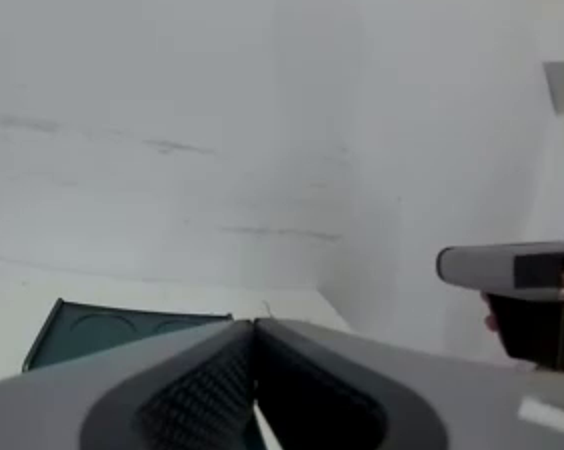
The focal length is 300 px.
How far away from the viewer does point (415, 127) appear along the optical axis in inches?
28.47

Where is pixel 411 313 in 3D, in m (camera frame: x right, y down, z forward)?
(0.407, 0.282, 0.935)

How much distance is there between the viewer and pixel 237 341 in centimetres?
9.7

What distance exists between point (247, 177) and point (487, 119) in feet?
2.597

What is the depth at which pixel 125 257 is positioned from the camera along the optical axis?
0.550 metres

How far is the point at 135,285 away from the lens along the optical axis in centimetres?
55.8

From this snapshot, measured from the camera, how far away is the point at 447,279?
0.195 m

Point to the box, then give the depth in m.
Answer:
(123, 335), 0.333 m

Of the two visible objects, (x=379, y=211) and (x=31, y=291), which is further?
(x=379, y=211)

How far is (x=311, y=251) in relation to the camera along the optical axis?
0.711 metres

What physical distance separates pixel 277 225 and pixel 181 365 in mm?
585

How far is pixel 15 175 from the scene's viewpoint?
1.382ft

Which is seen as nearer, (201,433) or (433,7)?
(201,433)

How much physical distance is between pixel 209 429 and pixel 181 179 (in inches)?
20.40

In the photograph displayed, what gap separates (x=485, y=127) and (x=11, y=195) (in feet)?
4.067

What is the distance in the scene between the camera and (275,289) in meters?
0.705

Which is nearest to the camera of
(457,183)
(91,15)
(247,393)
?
(247,393)

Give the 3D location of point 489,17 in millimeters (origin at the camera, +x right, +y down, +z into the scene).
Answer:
(681, -623, 735)
